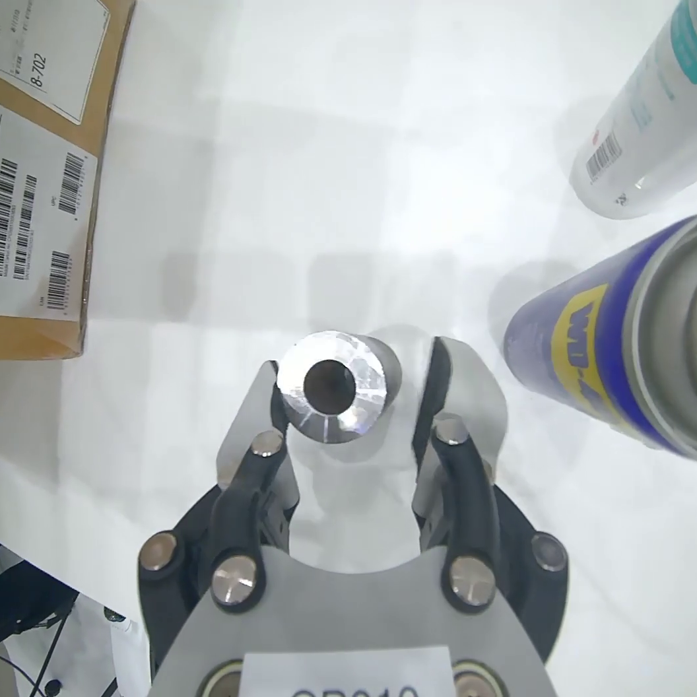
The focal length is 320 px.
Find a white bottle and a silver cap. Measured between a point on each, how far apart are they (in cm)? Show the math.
White bottle: at (656, 125), depth ≈ 8.2 cm
Silver cap: at (338, 396), depth ≈ 9.7 cm
Difference across the image ≈ 11.9 cm
Depth difference = 9.7 - 8.2 = 1.5 cm
Distance = sqrt(difference across the image^2 + depth difference^2) = sqrt(11.9^2 + 1.5^2) = 12.0 cm
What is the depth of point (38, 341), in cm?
16.3
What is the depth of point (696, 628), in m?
0.123
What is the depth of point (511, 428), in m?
0.141
